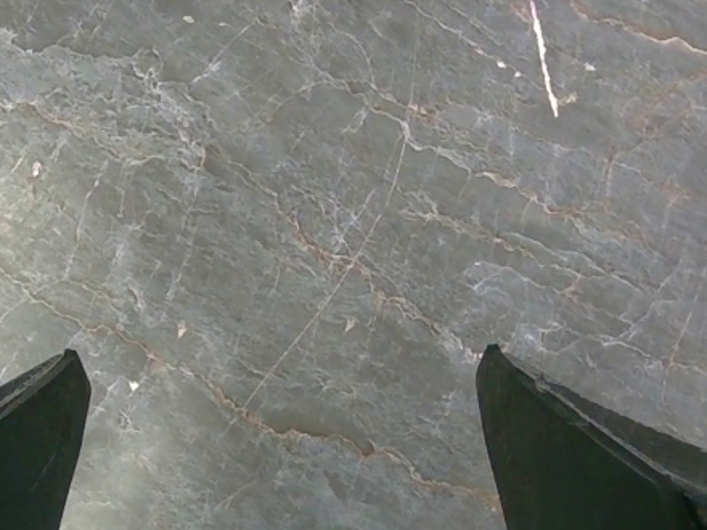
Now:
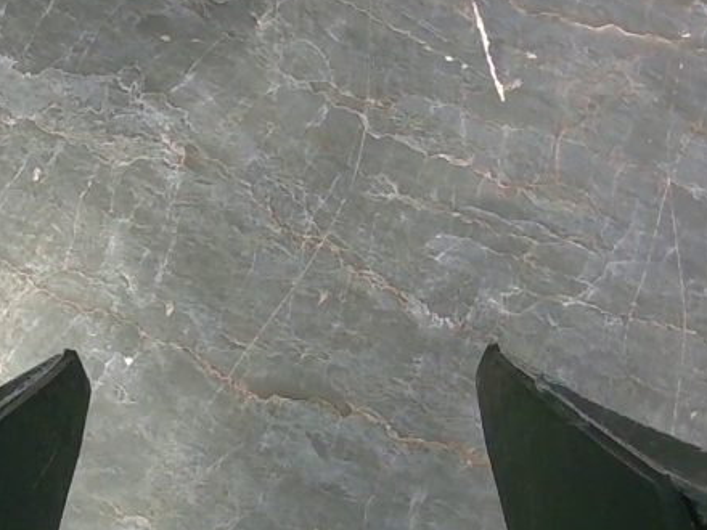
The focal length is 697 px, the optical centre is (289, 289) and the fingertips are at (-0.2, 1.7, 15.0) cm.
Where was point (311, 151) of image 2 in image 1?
[345, 161]
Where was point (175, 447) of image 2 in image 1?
[182, 482]
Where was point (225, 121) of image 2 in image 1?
[252, 120]
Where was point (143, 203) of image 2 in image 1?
[156, 208]
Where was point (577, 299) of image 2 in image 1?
[618, 339]
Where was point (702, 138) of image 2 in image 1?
out of view
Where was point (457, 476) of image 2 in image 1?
[480, 523]
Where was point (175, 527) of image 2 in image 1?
out of view
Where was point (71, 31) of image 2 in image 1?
[81, 3]
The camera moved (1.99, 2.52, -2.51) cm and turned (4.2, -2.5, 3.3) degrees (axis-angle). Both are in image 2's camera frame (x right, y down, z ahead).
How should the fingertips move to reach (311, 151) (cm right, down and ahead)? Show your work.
Match in image 1: (345, 161)
Lens distortion: small
With the camera's turn undone = (345, 161) rotated by (-4.2, 2.5, -3.3) degrees = (369, 209)
Disparity in x = 369 - 311 = 58 px
Pixels from centre = 369 - 289 = 80 px
Depth = (focal length * move right - pixels from centre * move ahead) / disparity = (697 * 1.99 - 80 * (-2.51)) / 58 = (1387.03 - (-200.8)) / 58 = 1587.83 / 58 = 27.4 cm
Right of the camera = (x - centre x) * depth / focal length = (311 - 289) * 27.4 / 697 = 0.9 cm
Down from the camera = (y - centre y) * depth / focal length = (151 - 289) * 27.4 / 697 = -5.4 cm
Offset = (right, down, depth) - fingertips = (0.9, -5.4, 27.4) - (-0.2, 1.7, 15.0) = (1.1, -7.1, 12.4) cm
Between the fingers? no
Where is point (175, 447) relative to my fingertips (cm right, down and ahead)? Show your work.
Match in image 1: (182, 482)
Lens distortion: small
With the camera's turn undone = (182, 482) rotated by (-4.2, 2.5, -3.3) degrees = (224, 542)
Disparity in y = 542 - 447 = 95 px
Pixels from centre = 542 - 289 = 253 px
Depth = (focal length * move down - pixels from centre * move ahead) / disparity = (697 * 2.52 - 253 * (-2.51)) / 95 = (1756.44 - (-635.03)) / 95 = 2391.47 / 95 = 25.2 cm
Right of the camera = (x - centre x) * depth / focal length = (175 - 289) * 25.2 / 697 = -4.1 cm
Down from the camera = (y - centre y) * depth / focal length = (447 - 289) * 25.2 / 697 = 5.7 cm
Offset = (right, down, depth) - fingertips = (-4.1, 5.7, 25.2) - (-0.2, 1.7, 15.0) = (-3.9, 4.0, 10.2) cm
Between the fingers? no
